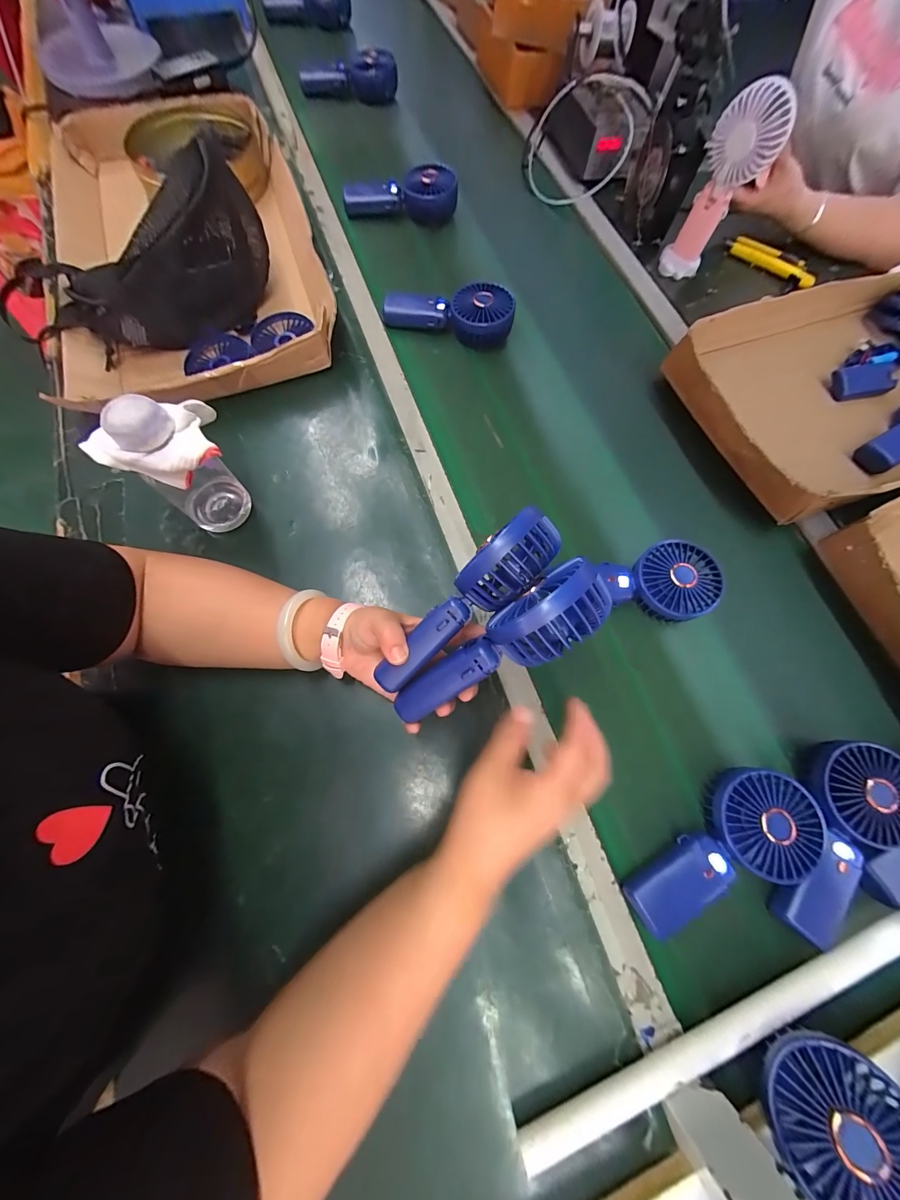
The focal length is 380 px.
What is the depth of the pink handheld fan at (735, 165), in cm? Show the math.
Edges: (786, 77), (664, 277)
Real size ≈ 33.5 cm
Size in the image = √((786 - 664)² + (277 - 77)²) = 234 px
Distance from the camera = focal length · real size / size in the image = 380 · 33.5 / 234 = 54.4 cm
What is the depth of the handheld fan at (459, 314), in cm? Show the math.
Edges: (382, 314), (515, 314)
Real size ≈ 19.3 cm
Size in the image = 515 - 382 = 133 px
Distance from the camera = focal length · real size / size in the image = 380 · 19.3 / 133 = 55.1 cm
